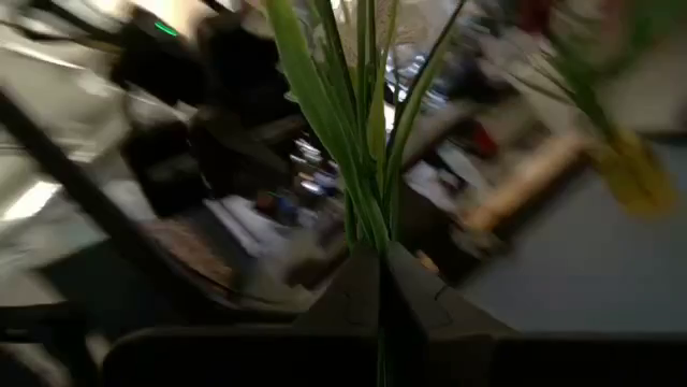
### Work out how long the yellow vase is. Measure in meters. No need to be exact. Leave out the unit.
0.10

